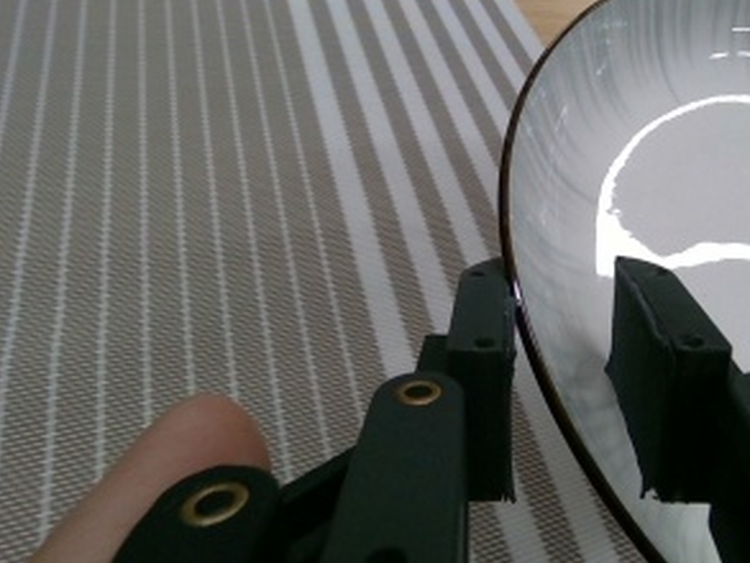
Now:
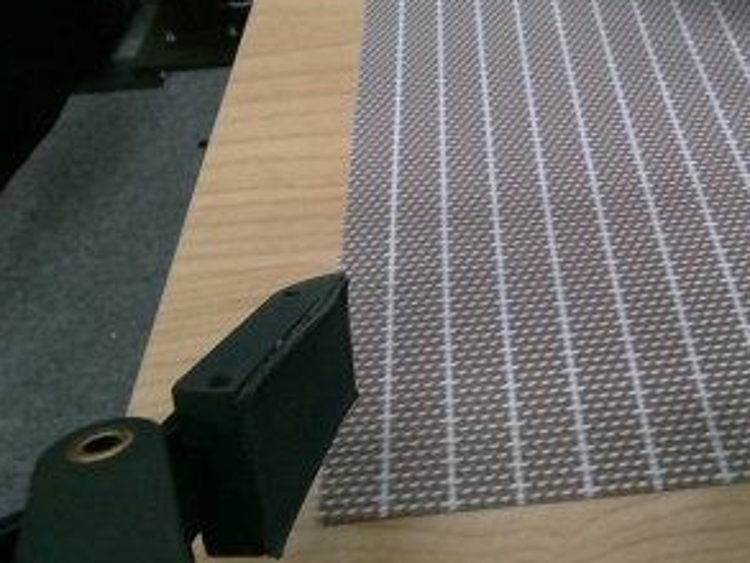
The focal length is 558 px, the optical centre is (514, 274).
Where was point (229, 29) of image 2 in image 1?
out of view
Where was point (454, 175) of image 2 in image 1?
out of view
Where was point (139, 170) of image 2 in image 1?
out of view
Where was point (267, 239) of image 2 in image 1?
out of view
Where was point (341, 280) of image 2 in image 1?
on the gripper
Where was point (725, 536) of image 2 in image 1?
out of view
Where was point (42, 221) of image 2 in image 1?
out of view
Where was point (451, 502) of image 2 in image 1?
out of view
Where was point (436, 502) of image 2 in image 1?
out of view
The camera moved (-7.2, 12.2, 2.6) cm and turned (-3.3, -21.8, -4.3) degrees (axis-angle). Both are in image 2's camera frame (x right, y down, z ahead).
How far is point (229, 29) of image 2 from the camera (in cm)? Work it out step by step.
In image 1: out of view, so can't triangulate
Depth by eye: about 123.1 cm
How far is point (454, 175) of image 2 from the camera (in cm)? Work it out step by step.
In image 1: out of view, so can't triangulate
Depth by eye: about 14.6 cm
